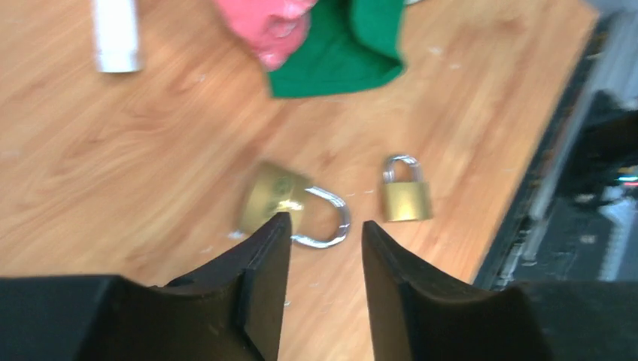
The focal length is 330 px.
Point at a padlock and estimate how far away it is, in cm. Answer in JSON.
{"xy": [282, 187], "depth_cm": 30.1}
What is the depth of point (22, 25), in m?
0.289
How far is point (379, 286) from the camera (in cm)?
10.7
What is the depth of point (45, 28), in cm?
29.3
